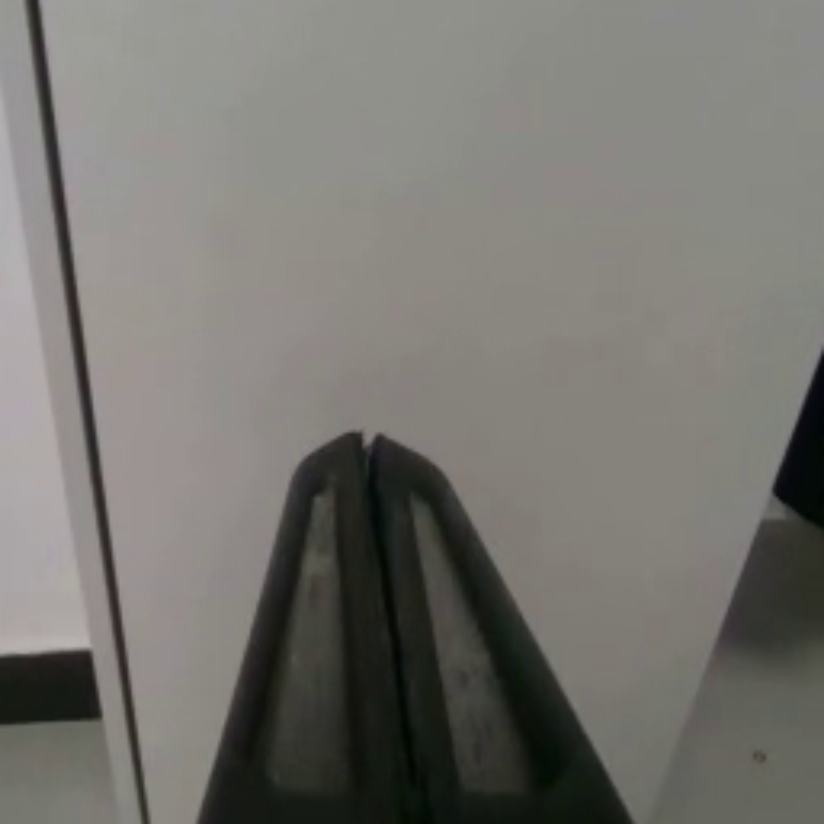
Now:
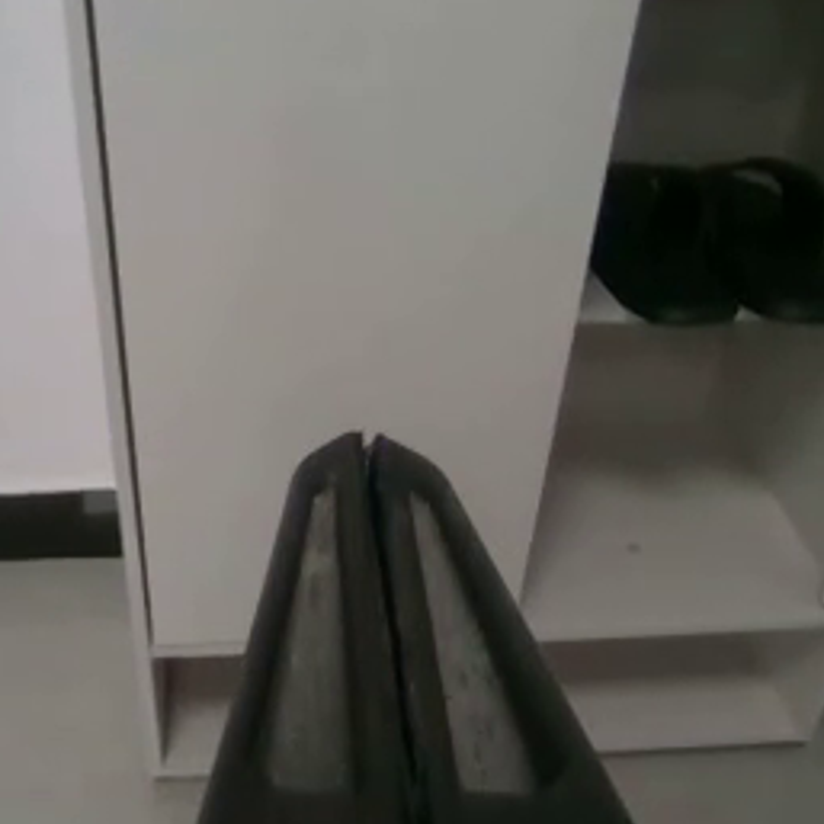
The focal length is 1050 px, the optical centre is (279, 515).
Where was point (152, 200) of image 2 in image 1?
[141, 447]
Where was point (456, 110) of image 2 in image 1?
[599, 312]
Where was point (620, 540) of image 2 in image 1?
[741, 746]
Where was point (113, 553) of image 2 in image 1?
[111, 718]
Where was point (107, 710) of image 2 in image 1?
out of view
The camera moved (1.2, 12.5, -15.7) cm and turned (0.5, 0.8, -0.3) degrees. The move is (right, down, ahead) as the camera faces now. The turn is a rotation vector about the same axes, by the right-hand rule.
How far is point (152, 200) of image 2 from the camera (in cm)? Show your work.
In image 1: (141, 447)
Lens distortion: small
With the camera's turn undone = (141, 447) rotated by (-0.5, -0.8, 0.3) degrees = (126, 455)
Parallax in y = 455 − 200 = 255 px
Pixels from centre = 455 − 515 = -60 px
Depth = (focal length × move down − pixels from centre × move ahead) ÷ parallax = (1050 × 12.5 − (-60) × (-15.7)) ÷ 255 = (13125 − 942) ÷ 255 = 12183 ÷ 255 = 47.8 cm
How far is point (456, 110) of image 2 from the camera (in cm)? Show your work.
In image 1: (599, 312)
Lens distortion: small
With the camera's turn undone = (599, 312) rotated by (-0.5, -0.8, 0.3) degrees = (584, 324)
Parallax in y = 324 − 110 = 214 px
Pixels from centre = 324 − 515 = -191 px
Depth = (focal length × move down − pixels from centre × move ahead) ÷ parallax = (1050 × 12.5 − (-191) × (-15.7)) ÷ 214 = (13125 − 2998.7) ÷ 214 = 10126.3 ÷ 214 = 47.3 cm
